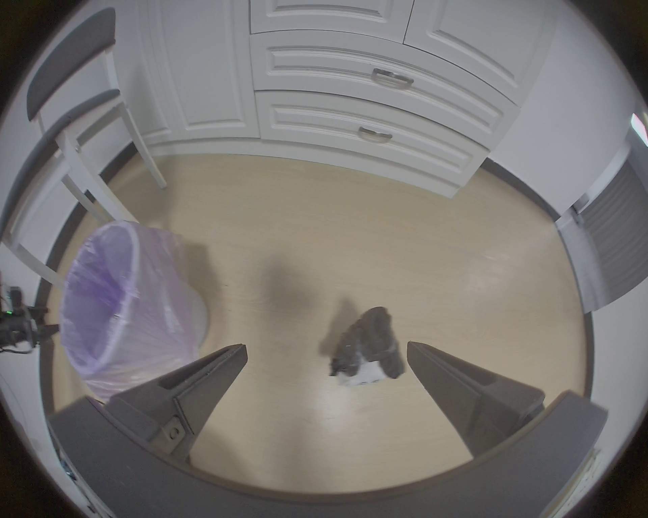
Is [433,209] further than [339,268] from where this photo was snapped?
Yes

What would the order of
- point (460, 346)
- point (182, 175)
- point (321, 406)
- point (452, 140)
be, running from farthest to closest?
point (182, 175) > point (452, 140) > point (460, 346) > point (321, 406)

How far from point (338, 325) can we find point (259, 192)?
0.468 meters

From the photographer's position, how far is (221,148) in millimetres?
606

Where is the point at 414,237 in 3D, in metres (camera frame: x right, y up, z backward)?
(0.282, 0.067, -0.504)

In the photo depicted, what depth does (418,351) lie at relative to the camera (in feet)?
0.265

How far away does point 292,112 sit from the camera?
0.453m

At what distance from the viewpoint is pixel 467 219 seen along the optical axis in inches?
23.07

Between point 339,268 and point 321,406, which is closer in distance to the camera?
point 321,406

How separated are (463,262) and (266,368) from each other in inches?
25.24

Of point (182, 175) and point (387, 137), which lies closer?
point (387, 137)

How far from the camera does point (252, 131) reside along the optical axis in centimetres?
52.5

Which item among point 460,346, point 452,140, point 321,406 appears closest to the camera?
point 321,406

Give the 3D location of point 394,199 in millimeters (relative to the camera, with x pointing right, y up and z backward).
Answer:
(251, 210, -573)

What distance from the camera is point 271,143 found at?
0.575 meters

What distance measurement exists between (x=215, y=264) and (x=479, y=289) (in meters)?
0.788

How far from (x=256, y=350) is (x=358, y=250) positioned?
0.346 metres

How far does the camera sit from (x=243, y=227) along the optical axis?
1.530ft

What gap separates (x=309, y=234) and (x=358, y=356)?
0.328 metres

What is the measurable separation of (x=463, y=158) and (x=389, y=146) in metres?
0.268

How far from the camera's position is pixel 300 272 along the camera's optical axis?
42.1 cm

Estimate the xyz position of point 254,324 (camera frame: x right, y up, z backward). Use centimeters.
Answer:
(-15.2, -14.3, -35.5)

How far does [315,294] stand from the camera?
0.398 m
